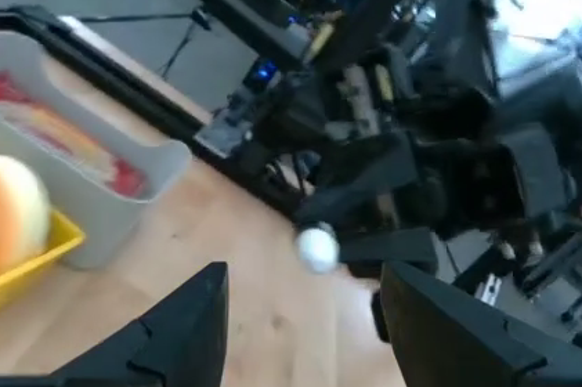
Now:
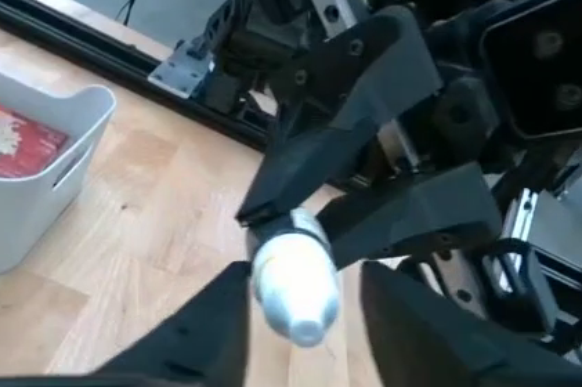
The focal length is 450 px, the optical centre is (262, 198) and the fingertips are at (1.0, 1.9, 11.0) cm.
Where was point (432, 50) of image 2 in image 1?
[416, 158]
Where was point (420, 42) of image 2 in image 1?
[410, 153]
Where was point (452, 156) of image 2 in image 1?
[419, 222]
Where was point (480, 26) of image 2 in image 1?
[449, 152]
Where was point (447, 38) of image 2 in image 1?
[428, 154]
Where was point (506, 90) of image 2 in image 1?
[457, 191]
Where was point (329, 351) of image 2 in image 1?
[323, 376]
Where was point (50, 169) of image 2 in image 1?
[141, 197]
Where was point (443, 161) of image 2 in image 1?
[412, 223]
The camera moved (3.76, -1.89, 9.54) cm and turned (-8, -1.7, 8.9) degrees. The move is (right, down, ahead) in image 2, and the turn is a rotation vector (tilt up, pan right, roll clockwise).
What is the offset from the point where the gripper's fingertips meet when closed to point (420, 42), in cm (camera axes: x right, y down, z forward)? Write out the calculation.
Same point in image 1: (410, 153)
Lens distortion: too large to triangulate
Depth ≈ 13.0 cm
Right of the camera = (x − centre x) × depth / focal length = (420 − 262) × 13.0 / 450 = 4.6 cm
Down from the camera = (y − centre y) × depth / focal length = (42 − 198) × 13.0 / 450 = -4.5 cm
Offset = (right, down, depth) − fingertips = (4.6, -4.5, 13.0) − (1.0, 1.9, 11.0) = (3.6, -6.4, 2.0) cm
Would closing now pinch that exact spot? no
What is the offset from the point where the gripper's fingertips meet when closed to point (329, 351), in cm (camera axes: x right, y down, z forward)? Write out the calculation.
Same point in image 1: (323, 376)
Lens distortion: small
Corrected for the turn = (323, 376) rotated by (8, 1.7, -8.9) degrees = (355, 296)
Disparity in y = 296 − 351 = -55 px
Pixels from centre = 296 − 198 = 98 px
Depth = (focal length × move down − pixels from centre × move ahead) / disparity = (450 × (-1.89) − 98 × 9.54) / (-55) = (-850.5 − 934.92) / (-55) = -1785.42 / (-55) = 32.5 cm
Right of the camera = (x − centre x) × depth / focal length = (329 − 262) × 32.5 / 450 = 4.8 cm
Down from the camera = (y − centre y) × depth / focal length = (351 − 198) × 32.5 / 450 = 11.1 cm
Offset = (right, down, depth) − fingertips = (4.8, 11.1, 32.5) − (1.0, 1.9, 11.0) = (3.8, 9.2, 21.5) cm
Would closing now pinch that exact spot? no
